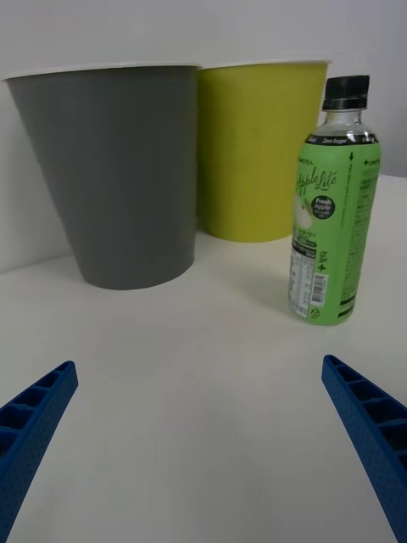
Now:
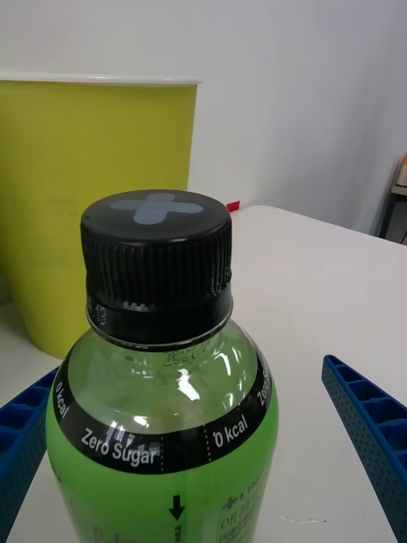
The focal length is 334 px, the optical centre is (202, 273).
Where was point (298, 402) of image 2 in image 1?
[391, 260]
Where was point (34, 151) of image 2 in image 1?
[249, 99]
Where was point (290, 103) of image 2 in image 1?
[391, 81]
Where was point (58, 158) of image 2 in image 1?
[259, 102]
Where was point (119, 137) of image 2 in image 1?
[290, 90]
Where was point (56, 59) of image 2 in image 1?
[232, 60]
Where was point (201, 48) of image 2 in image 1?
[321, 43]
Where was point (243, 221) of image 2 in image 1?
hidden
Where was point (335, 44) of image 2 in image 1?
out of view
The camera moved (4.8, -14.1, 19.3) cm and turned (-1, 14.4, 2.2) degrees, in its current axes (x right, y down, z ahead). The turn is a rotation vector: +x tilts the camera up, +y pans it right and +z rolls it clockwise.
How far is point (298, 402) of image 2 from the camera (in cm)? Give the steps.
Match in image 1: (391, 260)
Lens distortion: small
Without the rotation = (391, 260) rotated by (1, -14.4, -2.2) degrees = (292, 251)
Parallax in y = 251 - 402 = -151 px
Pixels from centre = 251 - 273 = -22 px
Depth = (focal length * move down - pixels from centre * move ahead) / parallax = (334 * (-14.1) - (-22) * 19.3) / (-151) = (-4709.4 - (-424.6)) / (-151) = -4284.8 / (-151) = 28.4 cm
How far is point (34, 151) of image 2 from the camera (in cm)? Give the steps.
Match in image 1: (249, 99)
Lens distortion: small
Without the rotation = (249, 99) rotated by (1, -14.4, -2.2) degrees = (158, 92)
Parallax in x = 158 - 34 = 124 px
Pixels from centre = 158 - 202 = -44 px
Depth = (focal length * move right - pixels from centre * move ahead) / parallax = (334 * 4.8 - (-44) * 19.3) / 124 = (1603.2 - (-849.2)) / 124 = 2452.4 / 124 = 19.8 cm
